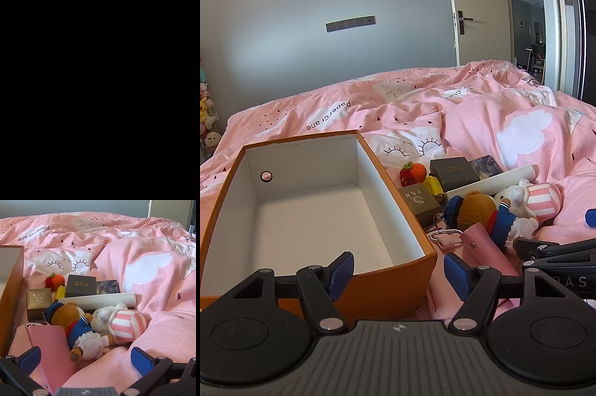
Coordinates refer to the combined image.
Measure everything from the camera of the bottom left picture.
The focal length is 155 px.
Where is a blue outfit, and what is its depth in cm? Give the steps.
Pixel: (79, 333)
Edges: (67, 339), (88, 324)
Span in pixels = √((88 − 67)² + (339 − 324)²) = 26 px
True span ≈ 4.2 cm
Distance from the camera = focal length × true span / span in pixels = 155 × 4.2 / 26 = 25.0 cm
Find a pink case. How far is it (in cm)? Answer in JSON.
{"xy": [52, 343], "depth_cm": 21.6}
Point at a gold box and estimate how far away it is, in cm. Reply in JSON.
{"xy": [38, 304], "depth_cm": 32.1}
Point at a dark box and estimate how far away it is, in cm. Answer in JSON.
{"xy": [81, 286], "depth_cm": 38.0}
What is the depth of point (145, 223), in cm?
100.8
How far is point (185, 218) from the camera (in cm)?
174.1
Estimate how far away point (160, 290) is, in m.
0.282
